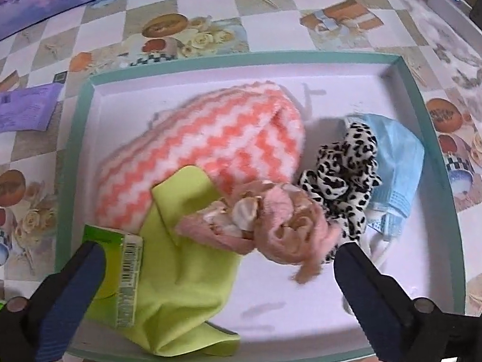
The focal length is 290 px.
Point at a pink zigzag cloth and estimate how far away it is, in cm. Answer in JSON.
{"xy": [207, 149], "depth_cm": 19.6}
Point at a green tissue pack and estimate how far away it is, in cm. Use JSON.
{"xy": [122, 267], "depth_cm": 16.4}
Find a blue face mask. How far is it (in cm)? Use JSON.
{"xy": [401, 163], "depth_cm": 18.4}
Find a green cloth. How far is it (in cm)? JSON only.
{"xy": [184, 281], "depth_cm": 16.5}
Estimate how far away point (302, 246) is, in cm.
13.4
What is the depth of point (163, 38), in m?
0.291
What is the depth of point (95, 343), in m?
0.179
